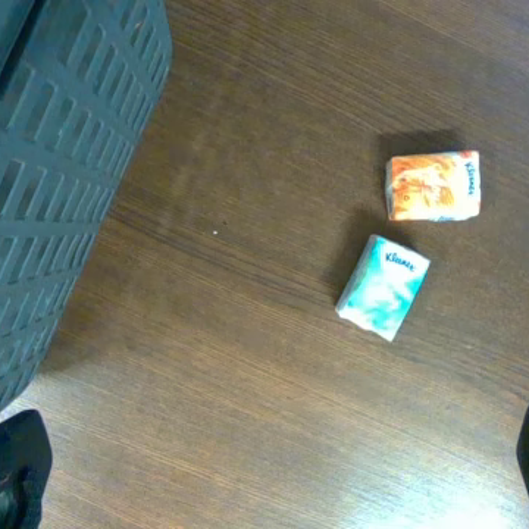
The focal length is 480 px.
Operator: Is the teal pack wider than a width of 0.067 m? Answer in JSON.
Robot: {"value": false}
Operator: Please say which way the teal pack must be moved horizontally for it to be centred in this photo. Answer in JSON.
Robot: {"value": "left"}
